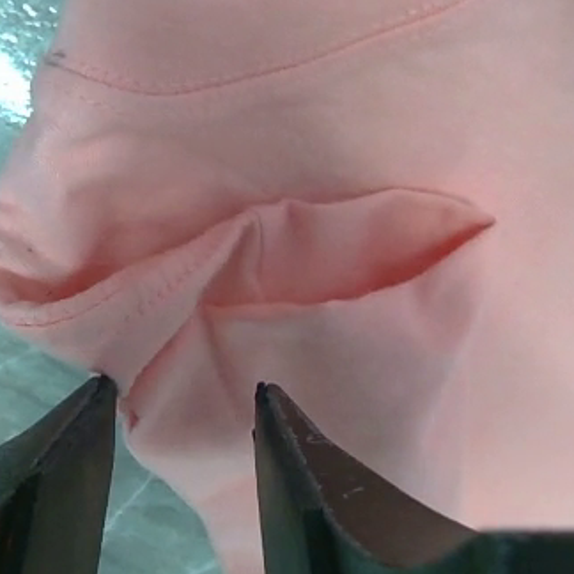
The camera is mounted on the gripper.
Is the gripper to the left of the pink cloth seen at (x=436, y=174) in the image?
yes
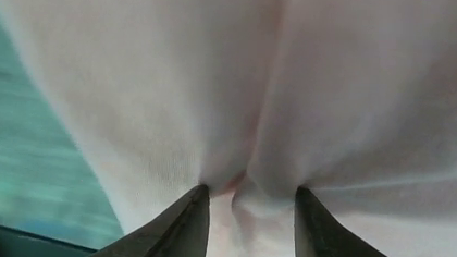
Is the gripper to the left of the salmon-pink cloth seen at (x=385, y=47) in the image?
yes
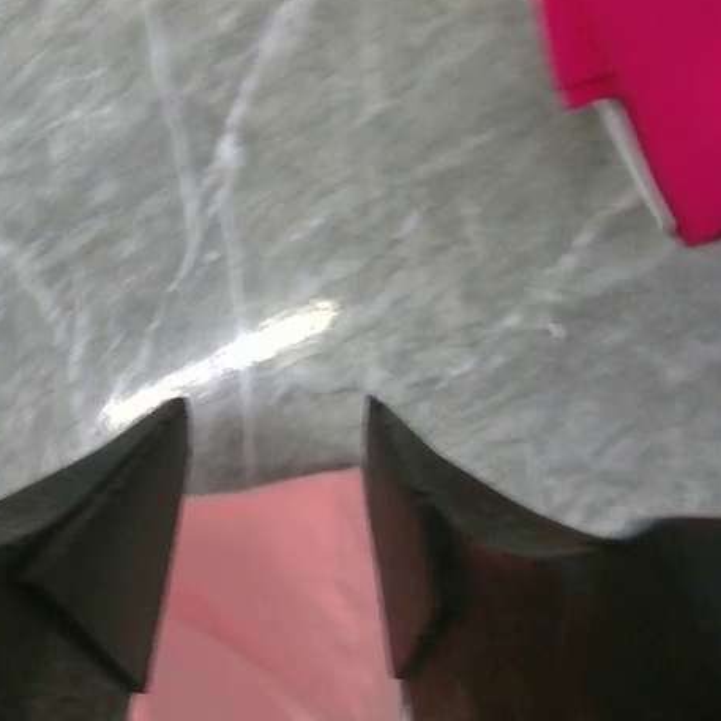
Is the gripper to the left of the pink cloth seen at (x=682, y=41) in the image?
yes
